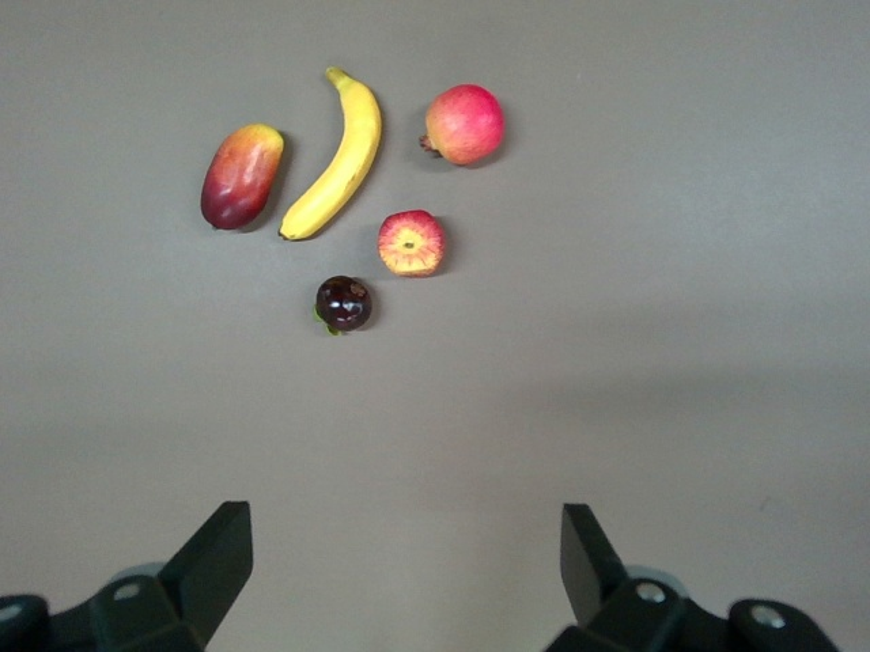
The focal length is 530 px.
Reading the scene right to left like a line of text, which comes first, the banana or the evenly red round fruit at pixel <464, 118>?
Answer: the evenly red round fruit
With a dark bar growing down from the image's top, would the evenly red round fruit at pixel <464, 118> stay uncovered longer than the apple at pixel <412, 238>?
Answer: no
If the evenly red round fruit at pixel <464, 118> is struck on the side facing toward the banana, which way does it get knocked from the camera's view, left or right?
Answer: right
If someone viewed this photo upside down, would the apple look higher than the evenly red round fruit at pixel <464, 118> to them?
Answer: yes
